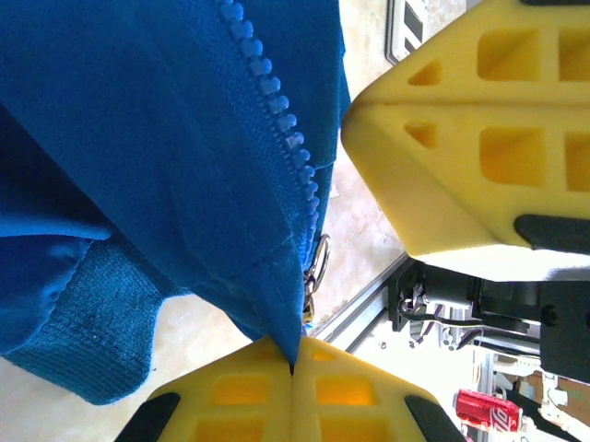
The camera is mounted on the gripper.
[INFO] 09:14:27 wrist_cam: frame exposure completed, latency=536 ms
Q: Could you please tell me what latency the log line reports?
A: 536 ms
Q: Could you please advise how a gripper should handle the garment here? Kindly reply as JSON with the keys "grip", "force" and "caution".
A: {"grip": "pinch a fold of the fabric between the fingertips", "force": "gentle but firm enough to stop slipping", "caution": "avoid pulling hard on the zip or snagging its teeth"}
Q: How far is the zipper teeth located at [277, 100] away from the point located at [277, 314]?
A: About 1.8 in.
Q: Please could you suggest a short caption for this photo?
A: A robotic gripper works with a piece of zipped clothing on a pale surface.
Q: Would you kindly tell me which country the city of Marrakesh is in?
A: Marrakesh is in Morocco.
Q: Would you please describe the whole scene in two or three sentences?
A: A blue garment with a zip and a ribbed section is spread over a pale surface, and the tip of its fabric meets a yellow gripper finger at the bottom. More yellow, ridged gripper parts with black fittings appear at the upper right. Behind them are a metal rail, some dark equipment and a red can.
Q: Nearer to camera: the surface at [475, 320], or the surface at [454, 46]?
A: The surface at [454, 46].
Q: Which is nearer to the camera, would you say: the surface at [52, 350] or the point located at [277, 314]?
A: The point located at [277, 314].
